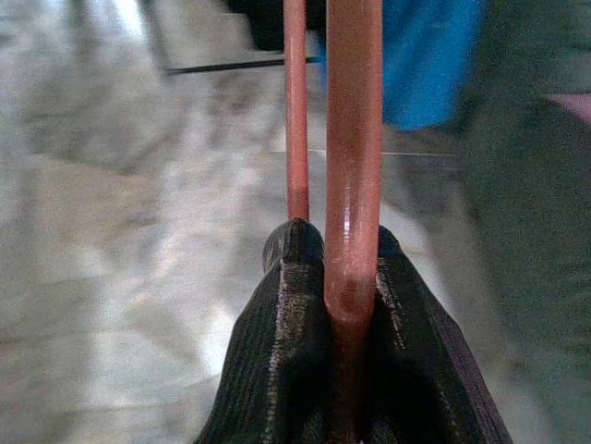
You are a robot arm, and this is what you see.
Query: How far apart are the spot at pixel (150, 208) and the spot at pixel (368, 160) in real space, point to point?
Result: 953 millimeters.
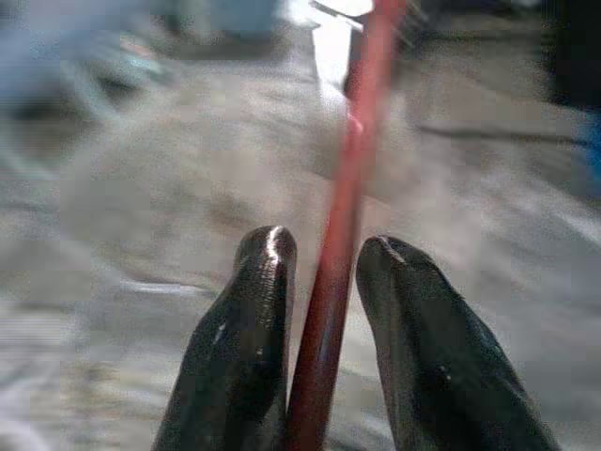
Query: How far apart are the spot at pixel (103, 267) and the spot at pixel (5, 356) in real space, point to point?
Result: 374 millimeters.
